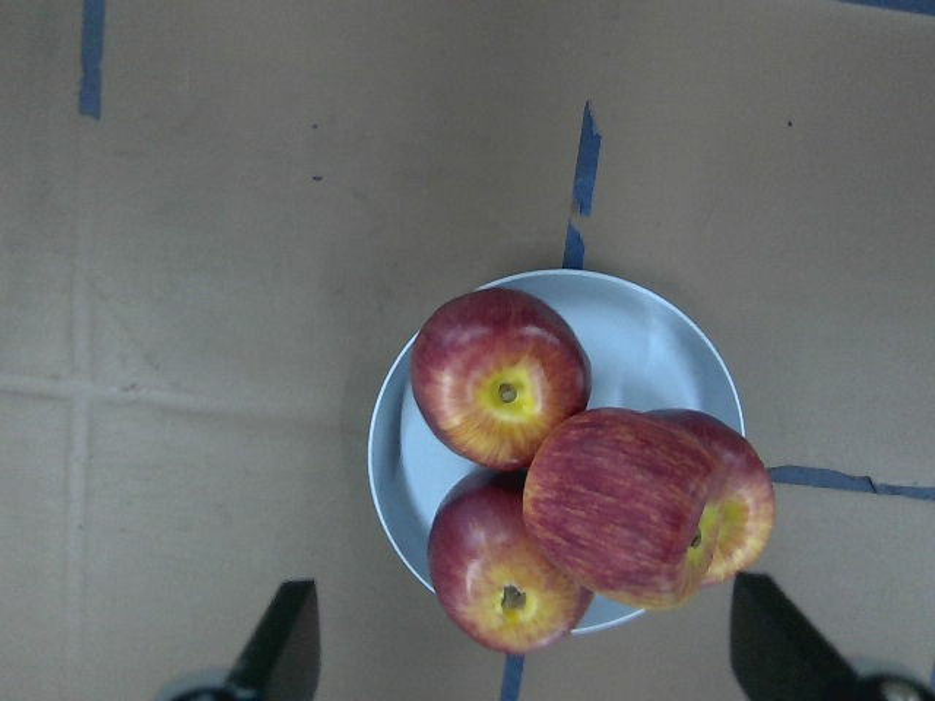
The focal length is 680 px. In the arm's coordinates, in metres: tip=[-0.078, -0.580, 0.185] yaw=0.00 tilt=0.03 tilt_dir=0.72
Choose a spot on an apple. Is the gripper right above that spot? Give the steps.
Apple: at (501, 368)
Going straight down, the gripper lands at: (493, 466)
Error right in the image ≈ 0.004 m
Error up in the image ≈ 0.040 m
Image right, in the arm's axes = (cos(yaw), sin(yaw)) = (cos(0.00), sin(0.00)) = (1.000, 0.000)
Image up, in the arm's axes = (-sin(yaw), cos(yaw)) = (0.000, 1.000)
Move = error right × image right + error up × image up = 0.004 × (1.000, 0.000) + 0.040 × (0.000, 1.000) = (0.004, 0.040) m
Goal = tip + move = (-0.078, -0.580) + (0.004, 0.040) = (-0.074, -0.540) m
Distance to move = √(0.004² + 0.040²) = 0.040 m
Lined up (within 0.02 m)? 0.040 ≥ 0.02, so no
